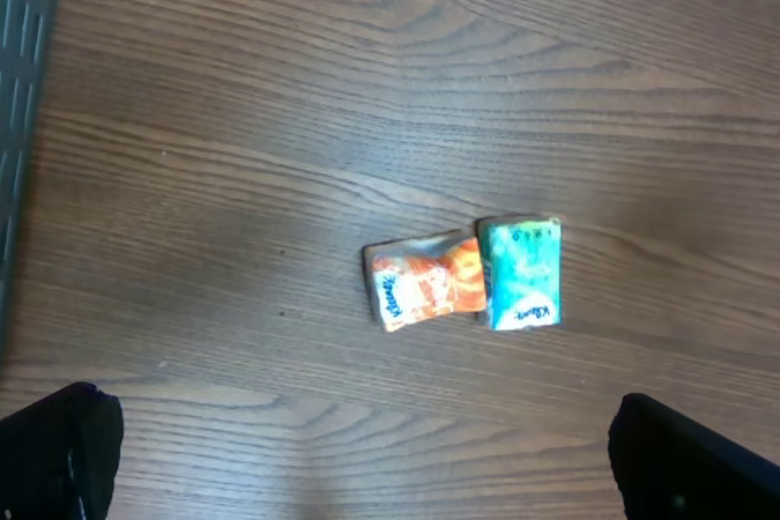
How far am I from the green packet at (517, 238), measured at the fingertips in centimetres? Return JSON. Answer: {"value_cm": 27.6}
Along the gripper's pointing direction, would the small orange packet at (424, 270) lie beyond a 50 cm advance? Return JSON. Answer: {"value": false}
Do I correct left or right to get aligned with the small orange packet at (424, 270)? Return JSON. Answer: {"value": "right"}
